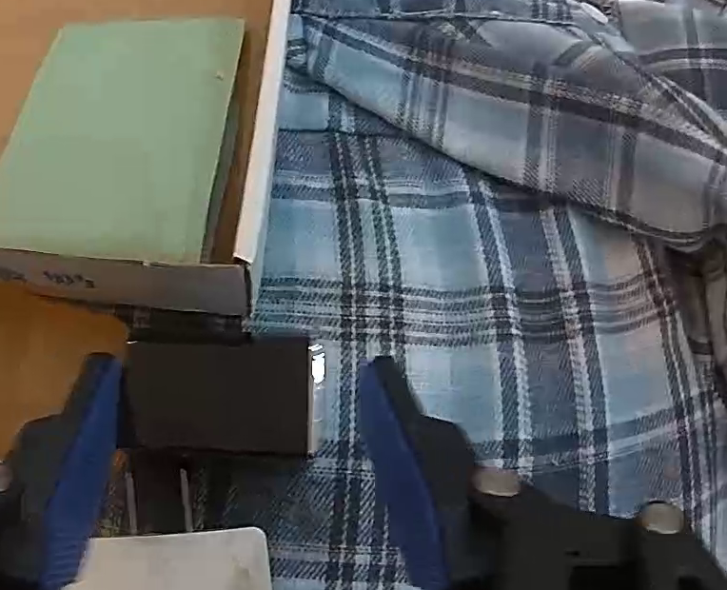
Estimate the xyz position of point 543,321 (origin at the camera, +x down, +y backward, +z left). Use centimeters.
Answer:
(0.8, -16.3, -5.2)

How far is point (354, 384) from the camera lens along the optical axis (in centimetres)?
15.1

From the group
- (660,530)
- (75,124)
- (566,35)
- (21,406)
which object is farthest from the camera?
(566,35)

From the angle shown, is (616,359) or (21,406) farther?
(616,359)

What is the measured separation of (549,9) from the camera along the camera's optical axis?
18.9 cm

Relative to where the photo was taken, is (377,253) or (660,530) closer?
(660,530)

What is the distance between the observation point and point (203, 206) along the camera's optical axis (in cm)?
14.6

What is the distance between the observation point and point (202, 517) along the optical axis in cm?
13.3

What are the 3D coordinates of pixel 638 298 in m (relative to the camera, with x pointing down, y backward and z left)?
(0.003, -0.168, -0.086)

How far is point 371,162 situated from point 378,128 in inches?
0.49

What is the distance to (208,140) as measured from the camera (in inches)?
6.09

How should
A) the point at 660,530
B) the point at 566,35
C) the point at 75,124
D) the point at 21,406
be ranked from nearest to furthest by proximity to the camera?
the point at 660,530
the point at 21,406
the point at 75,124
the point at 566,35

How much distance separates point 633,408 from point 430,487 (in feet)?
0.323

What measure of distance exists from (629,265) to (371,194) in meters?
0.085

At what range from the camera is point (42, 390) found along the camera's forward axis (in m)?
0.121

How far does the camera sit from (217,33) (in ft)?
0.567

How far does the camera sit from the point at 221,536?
0.369 ft

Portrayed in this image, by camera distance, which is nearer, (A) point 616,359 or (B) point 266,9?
(A) point 616,359

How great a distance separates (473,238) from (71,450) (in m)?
0.124

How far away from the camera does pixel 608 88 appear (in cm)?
16.3

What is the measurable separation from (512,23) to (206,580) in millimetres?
189

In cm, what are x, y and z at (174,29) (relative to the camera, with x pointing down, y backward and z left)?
(-8.8, -17.3, 6.1)

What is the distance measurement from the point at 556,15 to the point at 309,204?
0.117m
